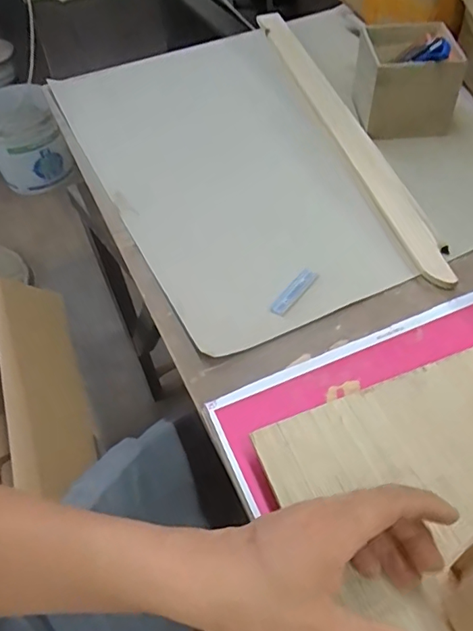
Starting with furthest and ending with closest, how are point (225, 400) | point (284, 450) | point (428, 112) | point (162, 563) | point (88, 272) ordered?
point (88, 272) → point (428, 112) → point (225, 400) → point (284, 450) → point (162, 563)

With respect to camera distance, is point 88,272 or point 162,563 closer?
point 162,563

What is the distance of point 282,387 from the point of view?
1.660 feet

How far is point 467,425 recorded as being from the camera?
42.5 centimetres

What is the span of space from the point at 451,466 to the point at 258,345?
22.4cm

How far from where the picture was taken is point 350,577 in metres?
0.361

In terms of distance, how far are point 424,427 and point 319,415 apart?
8.9cm

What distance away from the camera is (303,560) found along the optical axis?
0.286 m

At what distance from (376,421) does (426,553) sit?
0.133 metres

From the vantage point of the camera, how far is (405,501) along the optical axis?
0.298 meters

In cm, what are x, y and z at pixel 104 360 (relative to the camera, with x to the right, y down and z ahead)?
(-36.0, 12.4, 140.2)

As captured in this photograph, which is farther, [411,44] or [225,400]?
[411,44]

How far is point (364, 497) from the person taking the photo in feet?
1.000

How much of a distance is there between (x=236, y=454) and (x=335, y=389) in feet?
0.388

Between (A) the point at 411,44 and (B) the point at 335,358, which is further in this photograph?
(A) the point at 411,44

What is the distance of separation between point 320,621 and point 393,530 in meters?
0.082

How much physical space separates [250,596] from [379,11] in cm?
97.4

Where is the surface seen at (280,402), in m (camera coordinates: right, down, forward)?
(0.043, 0.085, 0.493)

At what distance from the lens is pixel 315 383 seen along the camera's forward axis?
0.507 meters

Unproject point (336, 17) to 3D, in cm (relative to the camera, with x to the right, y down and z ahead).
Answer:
(20.3, -60.0, 102.0)

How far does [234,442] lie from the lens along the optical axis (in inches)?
18.45

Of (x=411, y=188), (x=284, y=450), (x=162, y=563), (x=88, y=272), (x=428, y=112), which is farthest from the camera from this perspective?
(x=88, y=272)

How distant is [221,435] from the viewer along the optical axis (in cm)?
48.0
